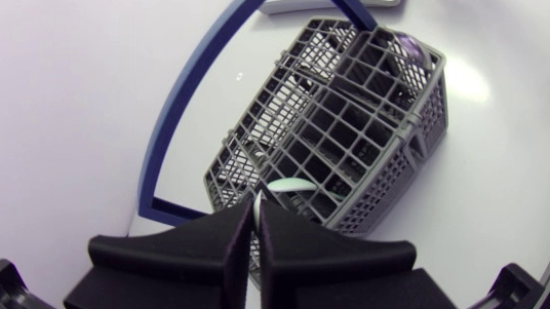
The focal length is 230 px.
Question: Depth reading at the spot at pixel (84, 183)? A rough figure will do.
Answer: 57cm.

Question: What distance separates the spot at pixel (96, 156) from the camera? A rough figure will do.
Answer: 57cm.

Question: What is the distance between the camera and the spot at pixel (86, 73)? A rough figure will do.
Answer: 46cm.

Question: What's the z-distance of the spot at pixel (100, 80) from the camera? A rough figure will do.
Answer: 50cm.

Question: Need depth of the spot at pixel (109, 29) from the camera. A rough figure will do.
Answer: 45cm.

